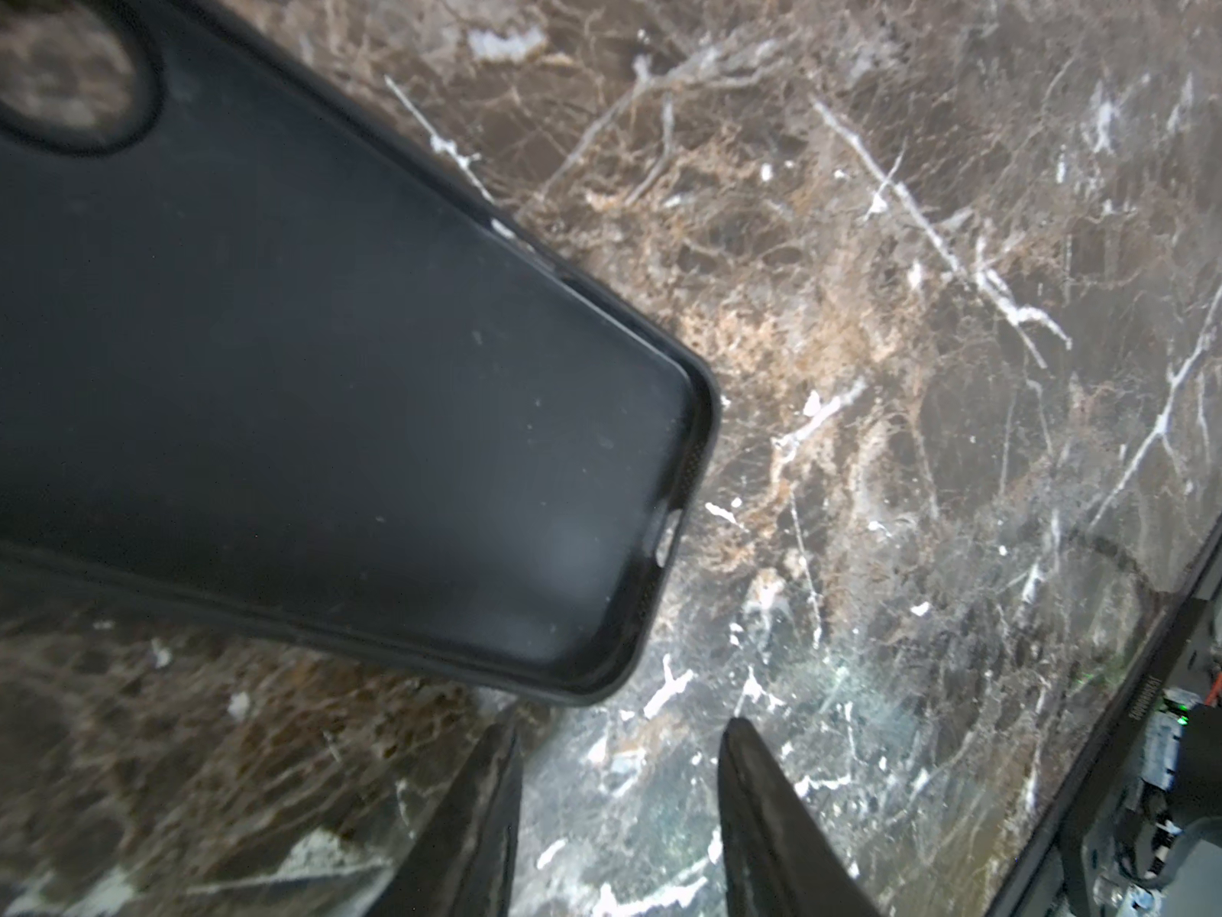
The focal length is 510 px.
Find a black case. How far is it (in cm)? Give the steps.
Pixel: (265, 399)
Edges: (212, 623), (335, 92)
Apparent size = √((335 − 212)² + (623 − 92)²) = 545 px
Real size ≈ 8.2 cm
Depth = focal length × real size / apparent size = 510 × 8.2 / 545 = 7.7 cm
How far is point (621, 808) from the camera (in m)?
0.120
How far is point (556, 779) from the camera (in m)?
0.111
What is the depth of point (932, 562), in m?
0.179
